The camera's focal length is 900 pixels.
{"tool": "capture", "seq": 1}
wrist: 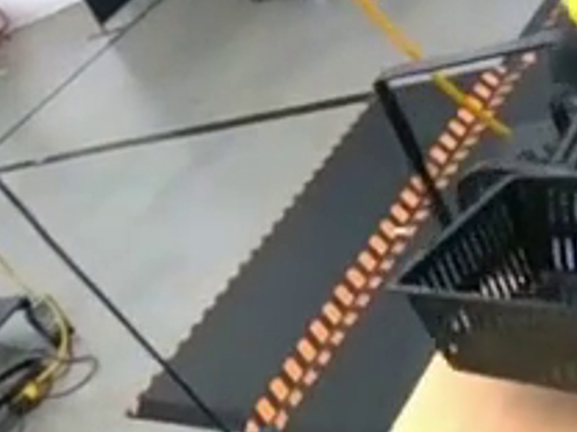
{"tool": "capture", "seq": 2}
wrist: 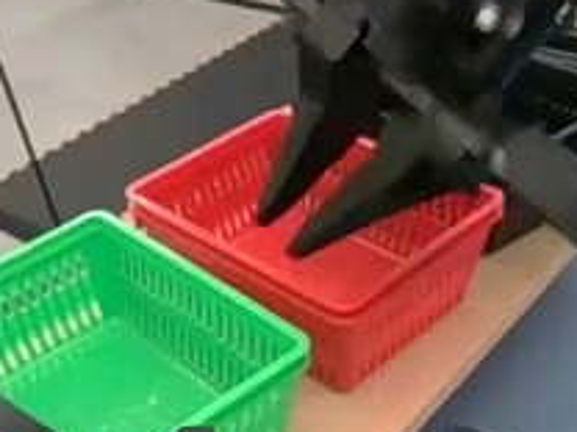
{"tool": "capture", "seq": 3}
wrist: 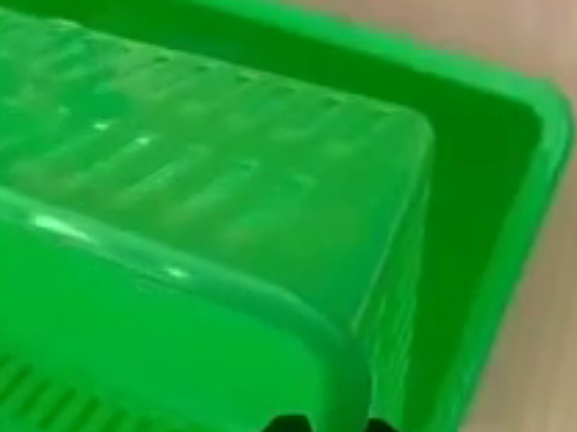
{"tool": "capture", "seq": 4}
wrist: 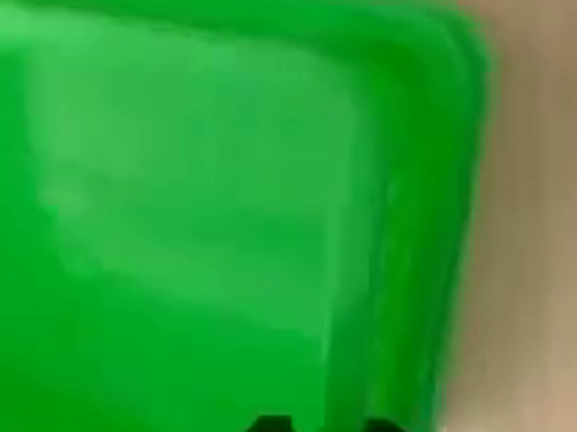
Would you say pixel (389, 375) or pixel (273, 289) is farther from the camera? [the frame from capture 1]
Pixel (273, 289)

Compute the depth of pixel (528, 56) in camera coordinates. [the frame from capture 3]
0.21 meters

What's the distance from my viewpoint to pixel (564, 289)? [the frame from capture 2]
0.54 meters

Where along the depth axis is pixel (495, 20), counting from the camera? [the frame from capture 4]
0.15 meters

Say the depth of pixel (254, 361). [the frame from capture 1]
2.12 meters

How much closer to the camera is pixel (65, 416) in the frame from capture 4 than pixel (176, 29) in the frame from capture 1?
4.85 meters

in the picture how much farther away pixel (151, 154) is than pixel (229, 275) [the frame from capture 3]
0.03 meters

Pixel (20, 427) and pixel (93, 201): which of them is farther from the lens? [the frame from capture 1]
Pixel (93, 201)

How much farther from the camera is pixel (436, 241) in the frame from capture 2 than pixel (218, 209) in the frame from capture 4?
0.23 meters

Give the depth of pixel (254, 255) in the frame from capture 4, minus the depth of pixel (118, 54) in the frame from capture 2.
-2.82 meters

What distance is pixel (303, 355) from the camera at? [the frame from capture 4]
0.17 meters

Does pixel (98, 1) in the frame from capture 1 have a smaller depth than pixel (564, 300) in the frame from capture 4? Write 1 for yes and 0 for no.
0

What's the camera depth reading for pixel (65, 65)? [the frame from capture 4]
0.17 meters

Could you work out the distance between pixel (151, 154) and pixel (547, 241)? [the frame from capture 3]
0.12 meters

